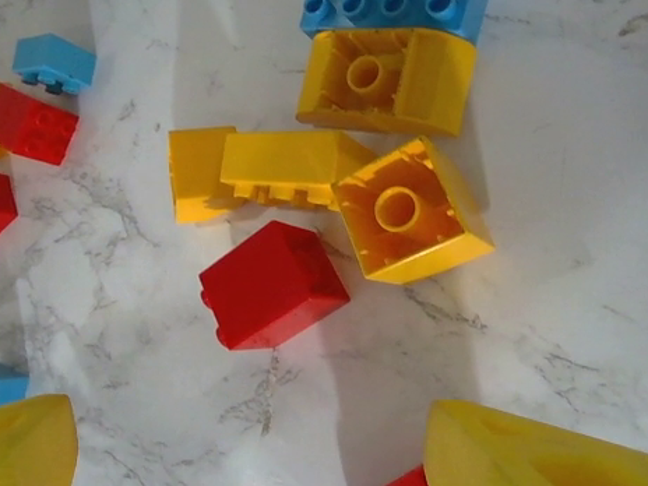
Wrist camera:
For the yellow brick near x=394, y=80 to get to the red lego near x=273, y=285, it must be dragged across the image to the left.
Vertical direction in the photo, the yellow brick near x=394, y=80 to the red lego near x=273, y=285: down.
